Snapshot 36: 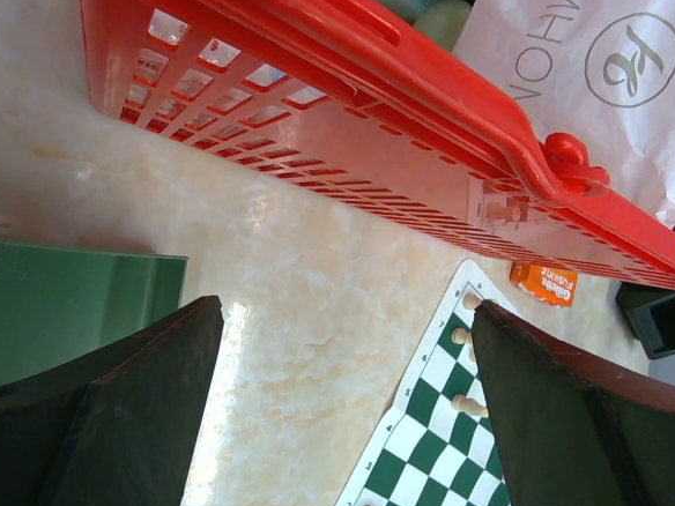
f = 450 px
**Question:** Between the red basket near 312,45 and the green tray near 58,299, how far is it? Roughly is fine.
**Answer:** about 247 millimeters

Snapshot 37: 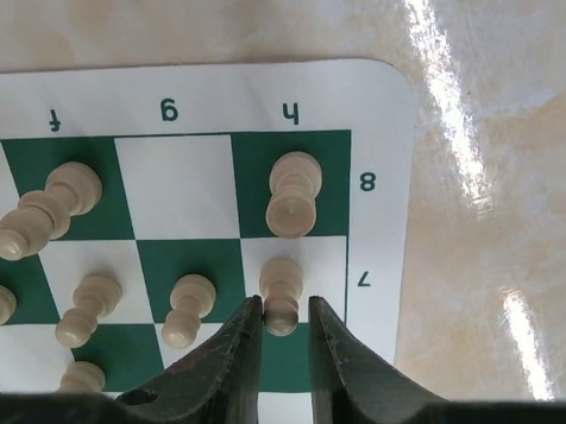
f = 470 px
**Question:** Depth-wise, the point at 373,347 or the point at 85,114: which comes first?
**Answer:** the point at 85,114

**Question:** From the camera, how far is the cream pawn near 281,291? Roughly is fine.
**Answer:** about 157 millimeters

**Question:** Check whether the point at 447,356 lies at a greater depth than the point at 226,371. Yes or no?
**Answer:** yes

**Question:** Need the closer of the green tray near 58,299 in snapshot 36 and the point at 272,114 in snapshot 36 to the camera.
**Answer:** the point at 272,114 in snapshot 36

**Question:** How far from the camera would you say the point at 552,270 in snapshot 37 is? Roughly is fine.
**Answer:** about 162 millimeters

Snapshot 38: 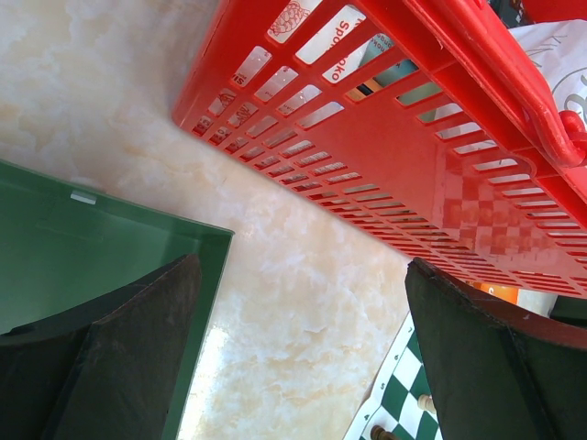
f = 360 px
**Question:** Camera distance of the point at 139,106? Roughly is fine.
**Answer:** about 280 millimeters

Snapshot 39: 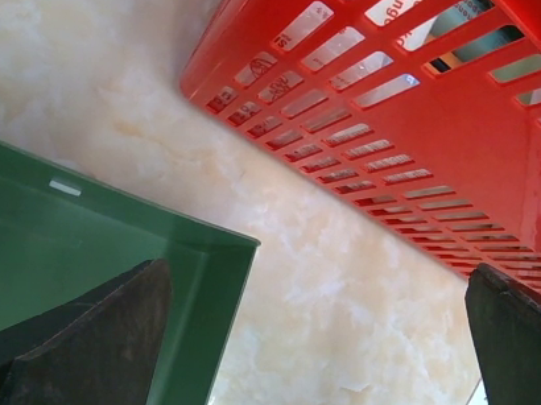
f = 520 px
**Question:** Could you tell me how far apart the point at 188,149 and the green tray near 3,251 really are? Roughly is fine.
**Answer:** about 114 millimeters

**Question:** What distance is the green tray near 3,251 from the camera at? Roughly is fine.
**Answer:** about 266 millimeters

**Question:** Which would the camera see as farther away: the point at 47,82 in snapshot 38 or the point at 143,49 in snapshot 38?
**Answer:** the point at 143,49 in snapshot 38

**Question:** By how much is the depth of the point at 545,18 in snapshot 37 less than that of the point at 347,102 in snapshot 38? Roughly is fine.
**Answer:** 46 millimeters

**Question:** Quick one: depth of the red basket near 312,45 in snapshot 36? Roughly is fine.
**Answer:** about 88 millimeters

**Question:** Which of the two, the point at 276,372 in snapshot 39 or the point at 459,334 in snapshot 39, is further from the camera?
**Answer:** the point at 459,334 in snapshot 39

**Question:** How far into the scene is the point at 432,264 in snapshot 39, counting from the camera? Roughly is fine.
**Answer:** about 408 millimeters

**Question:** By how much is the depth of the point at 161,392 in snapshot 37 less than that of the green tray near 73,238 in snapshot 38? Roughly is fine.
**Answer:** 172 millimeters

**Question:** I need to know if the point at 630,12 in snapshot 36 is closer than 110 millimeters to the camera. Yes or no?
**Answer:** no

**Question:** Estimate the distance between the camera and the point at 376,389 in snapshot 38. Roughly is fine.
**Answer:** about 386 millimeters

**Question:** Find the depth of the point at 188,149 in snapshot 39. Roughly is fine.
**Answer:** about 321 millimeters

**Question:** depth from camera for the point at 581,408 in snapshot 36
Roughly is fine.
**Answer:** about 78 millimeters

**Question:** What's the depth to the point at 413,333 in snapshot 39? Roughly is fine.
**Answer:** about 388 millimeters

